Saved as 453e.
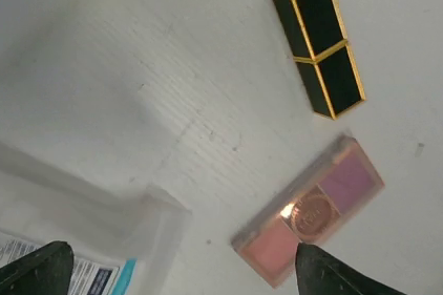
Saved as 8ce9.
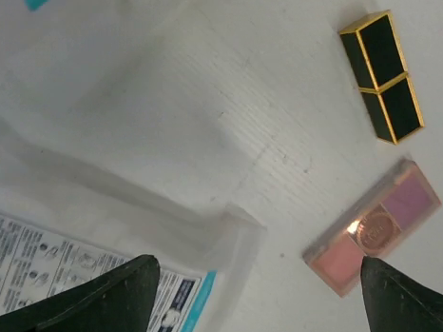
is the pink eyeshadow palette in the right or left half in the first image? right
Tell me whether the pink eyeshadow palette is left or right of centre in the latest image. right
